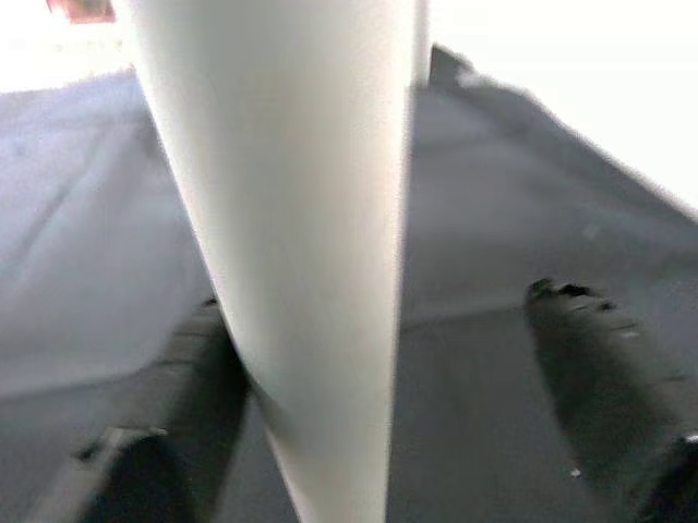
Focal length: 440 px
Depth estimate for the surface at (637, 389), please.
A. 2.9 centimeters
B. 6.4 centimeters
B
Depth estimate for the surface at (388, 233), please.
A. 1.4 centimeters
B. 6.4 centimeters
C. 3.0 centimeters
B
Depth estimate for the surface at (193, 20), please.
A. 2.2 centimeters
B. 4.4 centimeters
B
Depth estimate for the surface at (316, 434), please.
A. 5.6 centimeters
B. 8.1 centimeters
B
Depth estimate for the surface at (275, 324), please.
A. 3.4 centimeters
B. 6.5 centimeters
B
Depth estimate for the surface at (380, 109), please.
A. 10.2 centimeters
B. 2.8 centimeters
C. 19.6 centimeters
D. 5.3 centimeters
D
